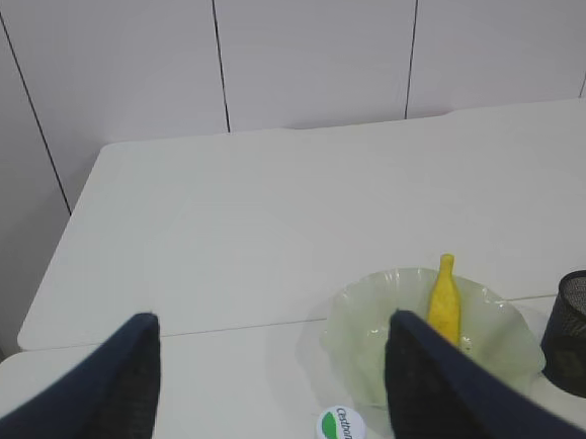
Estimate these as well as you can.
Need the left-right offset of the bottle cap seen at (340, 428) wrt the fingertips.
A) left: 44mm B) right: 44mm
B) right: 44mm
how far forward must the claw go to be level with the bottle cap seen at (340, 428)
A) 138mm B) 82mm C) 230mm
A) 138mm
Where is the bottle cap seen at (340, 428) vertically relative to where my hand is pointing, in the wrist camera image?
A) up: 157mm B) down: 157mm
B) down: 157mm
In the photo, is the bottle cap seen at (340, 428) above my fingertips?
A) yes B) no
B) no
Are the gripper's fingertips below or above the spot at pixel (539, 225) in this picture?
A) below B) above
A) below
